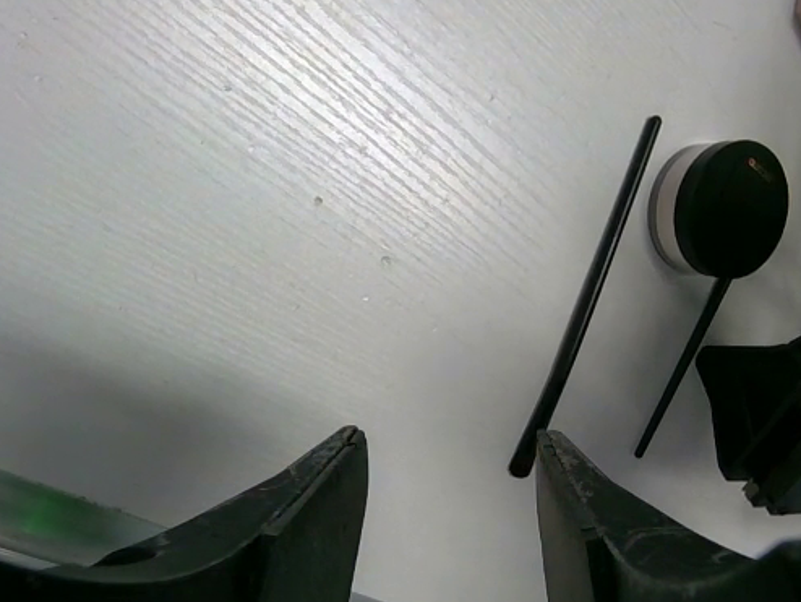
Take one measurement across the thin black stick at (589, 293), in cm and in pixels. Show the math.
True span ~ 17.8 cm
Edges: (516, 477), (659, 118)
Span in the image = sqrt((659 - 516)**2 + (477 - 118)**2) = 386 px
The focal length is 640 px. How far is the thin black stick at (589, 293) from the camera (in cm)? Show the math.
Depth = focal length * true span / span in the image = 640 * 17.8 / 386 = 29.5 cm
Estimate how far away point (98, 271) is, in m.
0.21
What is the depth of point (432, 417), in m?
0.28
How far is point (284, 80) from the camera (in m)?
0.22
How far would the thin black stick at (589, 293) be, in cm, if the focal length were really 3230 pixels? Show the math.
Depth = focal length * true span / span in the image = 3230 * 17.8 / 386 = 148.9 cm
